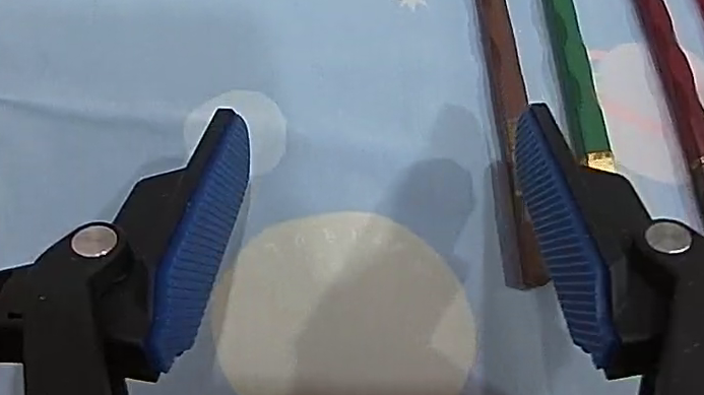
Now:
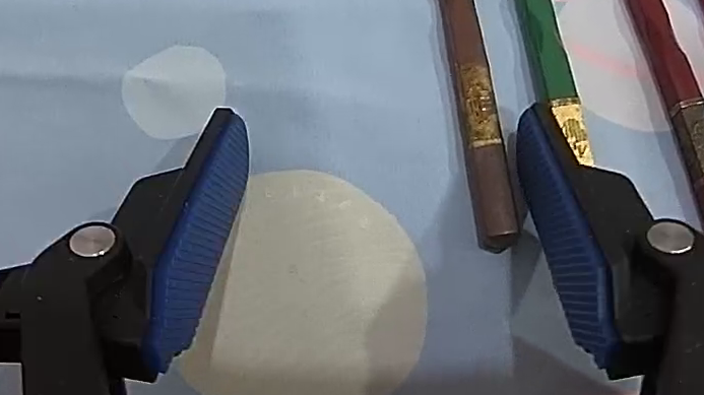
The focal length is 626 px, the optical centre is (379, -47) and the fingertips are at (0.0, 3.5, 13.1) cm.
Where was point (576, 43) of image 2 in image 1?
[610, 100]
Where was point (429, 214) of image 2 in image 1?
[474, 257]
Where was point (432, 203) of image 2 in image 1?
[477, 248]
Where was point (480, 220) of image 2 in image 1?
[521, 264]
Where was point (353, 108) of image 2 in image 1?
[408, 160]
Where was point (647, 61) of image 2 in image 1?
[672, 118]
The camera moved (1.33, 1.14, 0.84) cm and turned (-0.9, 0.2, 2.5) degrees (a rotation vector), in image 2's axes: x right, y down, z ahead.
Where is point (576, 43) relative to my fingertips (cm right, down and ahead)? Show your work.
Match in image 1: (610, 100)
Lens distortion: too large to triangulate
Estimated depth: about 14.0 cm
Right of the camera: about 4.6 cm
Down from the camera: about 2.1 cm
Offset = (right, down, depth) - fingertips = (4.6, 2.1, 14.0) - (0.0, 3.5, 13.1) = (4.6, -1.4, 0.9) cm
Between the fingers? maybe
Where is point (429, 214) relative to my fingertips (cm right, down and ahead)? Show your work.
Match in image 1: (474, 257)
Lens distortion: too large to triangulate
Estimated depth: about 11.5 cm
Right of the camera: about 1.0 cm
Down from the camera: about 5.1 cm
Offset = (right, down, depth) - fingertips = (1.0, 5.1, 11.5) - (0.0, 3.5, 13.1) = (1.0, 1.6, -1.6) cm
Between the fingers? maybe
